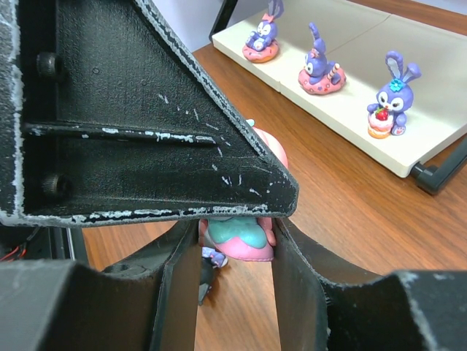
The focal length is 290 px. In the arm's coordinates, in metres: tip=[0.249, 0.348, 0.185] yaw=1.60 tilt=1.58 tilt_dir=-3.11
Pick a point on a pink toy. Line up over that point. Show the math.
Pink toy: pixel (242, 238)
Spot straight below the gripper: (277, 309)
Gap right in the picture ~ 0.009 m (measured parallel to the ground, though from here the point appears left of the landing spot)
Gap up in the picture ~ -0.029 m (measured parallel to the ground, though from here the point appears above the landing spot)
Picture right, in the arm's axes = (cos(yaw), sin(yaw)) = (cos(1.60), sin(1.60)) = (-0.029, 1.000)
Picture up, in the arm's axes = (-sin(yaw), cos(yaw)) = (-1.000, -0.029)
Move = gap right * picture right + gap up * picture up = 0.009 * (-0.029, 1.000) + (-0.029) * (-1.000, -0.029) = (0.029, 0.010) m
New position = tip + move = (0.249, 0.348) + (0.029, 0.010) = (0.278, 0.358) m
Length of the move = sqrt(0.029**2 + 0.010**2) = 0.031 m
Lined up already (within 0.02 m)? 0.031 >= 0.02, so no
